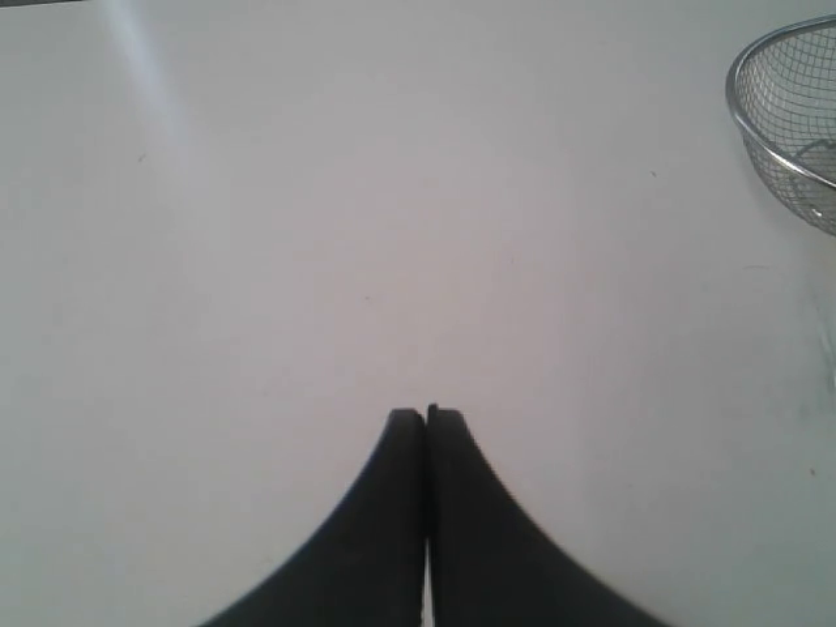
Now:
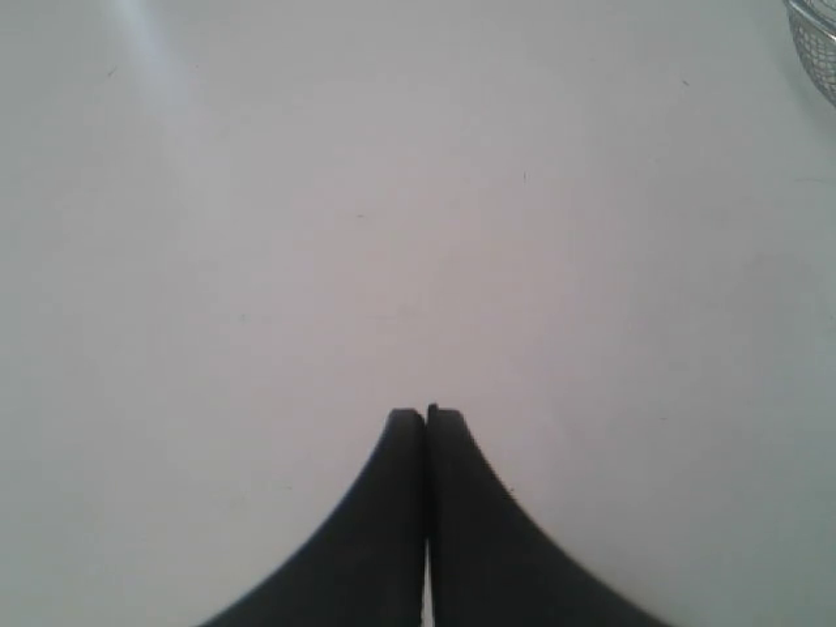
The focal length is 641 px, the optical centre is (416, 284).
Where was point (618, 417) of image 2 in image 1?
[589, 488]
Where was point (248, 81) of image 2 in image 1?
[265, 169]
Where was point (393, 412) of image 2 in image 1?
on the gripper
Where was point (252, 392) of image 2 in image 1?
[275, 464]
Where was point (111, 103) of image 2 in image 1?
[142, 190]
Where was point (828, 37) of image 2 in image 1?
[768, 154]
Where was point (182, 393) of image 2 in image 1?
[214, 465]
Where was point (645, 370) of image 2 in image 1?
[613, 445]
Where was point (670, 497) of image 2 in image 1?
[631, 559]
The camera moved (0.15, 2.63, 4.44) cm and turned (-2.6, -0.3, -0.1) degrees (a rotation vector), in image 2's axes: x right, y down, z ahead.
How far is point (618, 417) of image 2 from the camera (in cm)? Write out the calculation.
Match in image 1: (589, 488)
Lens distortion: small
With the camera's turn undone = (589, 488) rotated by (2.6, 0.3, 0.1) degrees = (590, 457)
Disparity in y = 457 - 417 = 40 px
Pixels from centre = 457 - 284 = 173 px
Depth = (focal length * move down - pixels from centre * move ahead) / disparity = (641 * 2.63 - 173 * 4.44) / 40 = (1685.83 - 768.12) / 40 = 917.71 / 40 = 22.9 cm
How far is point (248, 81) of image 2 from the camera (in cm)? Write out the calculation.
Match in image 1: (265, 169)
Lens distortion: small
With the camera's turn undone = (265, 169) rotated by (2.6, 0.3, 0.1) degrees = (267, 139)
Disparity in y = 139 - 81 = 58 px
Pixels from centre = 139 - 284 = -145 px
Depth = (focal length * move down - pixels from centre * move ahead) / disparity = (641 * 2.63 - (-145) * 4.44) / 58 = (1685.83 - (-643.8)) / 58 = 2329.63 / 58 = 40.2 cm
